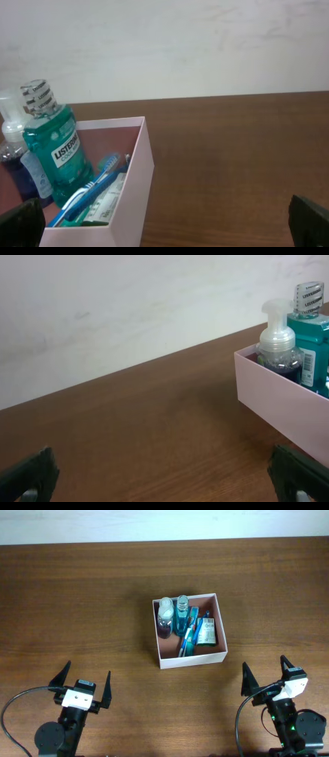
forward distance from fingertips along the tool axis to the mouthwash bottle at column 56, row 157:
187mm
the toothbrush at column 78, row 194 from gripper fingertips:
266mm
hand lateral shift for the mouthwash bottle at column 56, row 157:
131mm to the left
